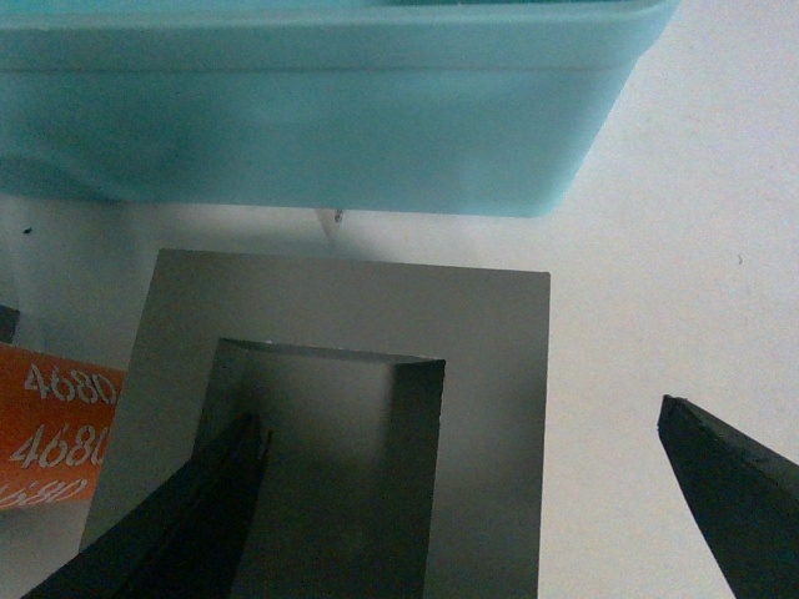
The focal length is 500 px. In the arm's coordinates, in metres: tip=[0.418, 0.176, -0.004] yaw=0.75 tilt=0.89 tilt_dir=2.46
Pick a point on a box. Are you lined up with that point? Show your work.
Box: at (370, 105)
Going straight down, the gripper lands at: (438, 417)
Gap right in the picture ≈ -0.015 m
Gap up in the picture ≈ 0.073 m
Picture right, in the arm's axes = (cos(yaw), sin(yaw)) = (cos(0.75), sin(0.75)) = (0.732, 0.682)
Picture up, in the arm's axes = (-sin(yaw), cos(yaw)) = (-0.682, 0.732)
Move = gap right × picture right + gap up × picture up = -0.015 × (0.732, 0.682) + 0.073 × (-0.682, 0.732) = (-0.061, 0.043) m
New position = tip + move = (0.418, 0.176) + (-0.061, 0.043) = (0.357, 0.219) m
Distance to move = √((-0.061)² + 0.043²) = 0.075 m
Lined up (within 0.02 m)? 0.075 ≥ 0.02, so no
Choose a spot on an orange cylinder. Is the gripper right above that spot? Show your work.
Orange cylinder: at (56, 399)
Going straight down, the gripper lands at: (438, 417)
Gap right in the picture ≈ -0.107 m
Gap up in the picture ≈ 0.007 m
Picture right, in the arm's axes = (cos(yaw), sin(yaw)) = (cos(0.75), sin(0.75)) = (0.732, 0.682)
Picture up, in the arm's axes = (-sin(yaw), cos(yaw)) = (-0.682, 0.732)
Move = gap right × picture right + gap up × picture up = -0.107 × (0.732, 0.682) + 0.007 × (-0.682, 0.732) = (-0.083, -0.068) m
New position = tip + move = (0.418, 0.176) + (-0.083, -0.068) = (0.335, 0.108) m
Distance to move = √((-0.083)² + (-0.068)²) = 0.107 m
Lined up (within 0.02 m)? 0.107 ≥ 0.02, so no
